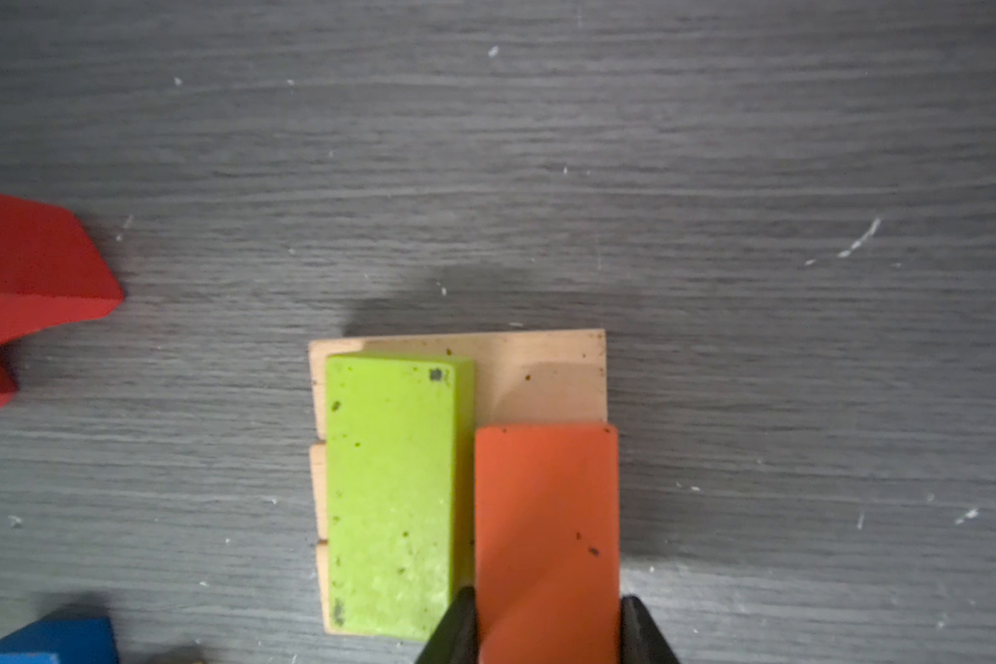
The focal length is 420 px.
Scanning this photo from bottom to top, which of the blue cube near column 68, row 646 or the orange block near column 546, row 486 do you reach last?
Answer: the orange block
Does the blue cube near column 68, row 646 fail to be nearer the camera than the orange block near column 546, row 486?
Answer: yes
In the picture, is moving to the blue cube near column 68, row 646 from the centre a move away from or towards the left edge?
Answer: towards
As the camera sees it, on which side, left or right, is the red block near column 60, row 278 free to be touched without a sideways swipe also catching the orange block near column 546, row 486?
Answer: left
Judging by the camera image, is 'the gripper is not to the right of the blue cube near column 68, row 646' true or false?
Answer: false
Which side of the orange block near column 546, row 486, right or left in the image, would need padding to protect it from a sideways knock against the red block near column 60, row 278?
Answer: left
